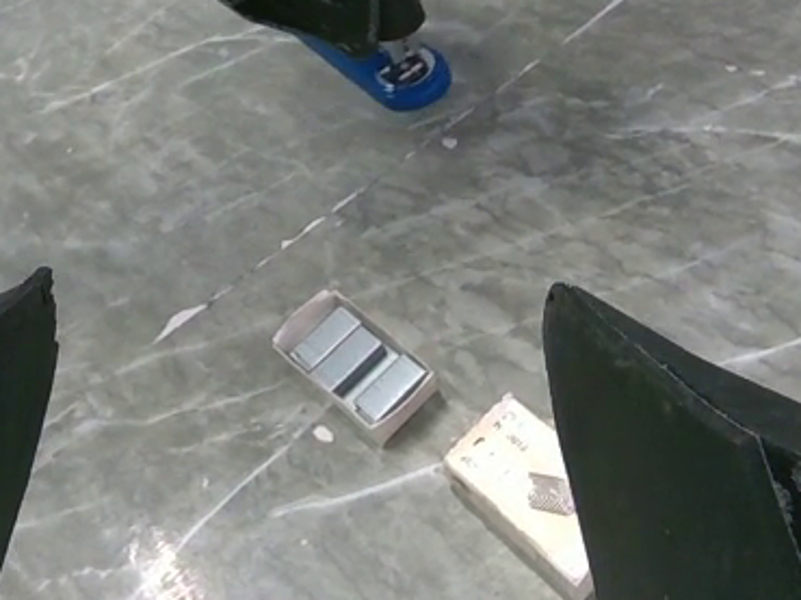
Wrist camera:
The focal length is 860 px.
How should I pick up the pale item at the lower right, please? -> Grip it gently by its opposite sides so that you don't crush it.
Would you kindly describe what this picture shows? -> Dark gripper fingers frame a grey marbled surface with a small open box of silver blocks, a pale closed box at the lower right, and a blue object held by a dark part at the top.
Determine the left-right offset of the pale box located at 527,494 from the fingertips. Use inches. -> 2.5 inches right
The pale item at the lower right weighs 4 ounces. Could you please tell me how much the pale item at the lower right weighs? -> 4 ounces
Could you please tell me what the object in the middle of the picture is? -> A small open box holding silver blocks
